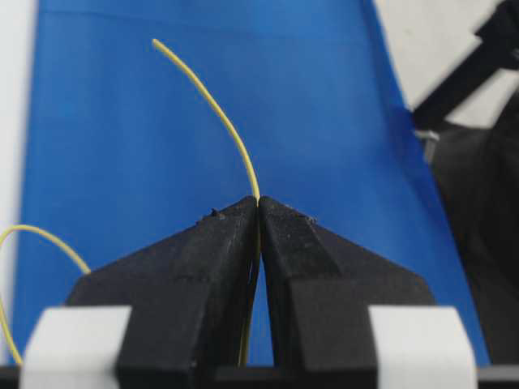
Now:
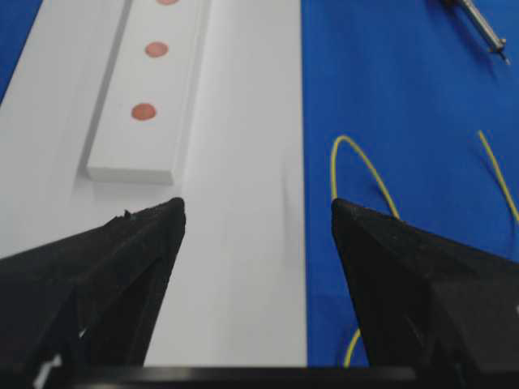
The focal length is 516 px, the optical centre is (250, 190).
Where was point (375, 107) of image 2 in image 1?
[125, 168]
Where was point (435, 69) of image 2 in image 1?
[198, 117]
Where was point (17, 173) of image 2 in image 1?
out of view
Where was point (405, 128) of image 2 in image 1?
[158, 195]
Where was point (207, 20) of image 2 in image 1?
out of view
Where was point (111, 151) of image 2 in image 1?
out of view
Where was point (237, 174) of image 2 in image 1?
out of view
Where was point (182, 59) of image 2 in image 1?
out of view
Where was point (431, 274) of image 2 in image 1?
on the gripper
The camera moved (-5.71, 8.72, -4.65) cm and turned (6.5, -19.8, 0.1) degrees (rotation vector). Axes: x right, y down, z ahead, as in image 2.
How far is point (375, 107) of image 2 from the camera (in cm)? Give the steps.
Match in image 1: (125, 168)
Lens distortion: small
Without the rotation = (125, 168) rotated by (-6.5, 19.8, -0.1) degrees = (306, 227)
Shift in y = 227 - 107 = 120 px
Pixels from centre = 227 - 190 = 37 px
Depth = (focal length * move down - pixels from centre * move ahead) / shift = (516 * 8.72 - 37 * (-4.65)) / 120 = (4499.52 - (-172.05)) / 120 = 4671.57 / 120 = 38.9 cm
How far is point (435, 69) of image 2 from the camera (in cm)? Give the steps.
Match in image 1: (198, 117)
Lens distortion: small
Without the rotation = (198, 117) rotated by (-6.5, 19.8, -0.1) degrees = (379, 175)
Shift in y = 175 - 69 = 106 px
Pixels from centre = 175 - 190 = -15 px
Depth = (focal length * move down - pixels from centre * move ahead) / shift = (516 * 8.72 - (-15) * (-4.65)) / 106 = (4499.52 - 69.75) / 106 = 4429.77 / 106 = 41.8 cm
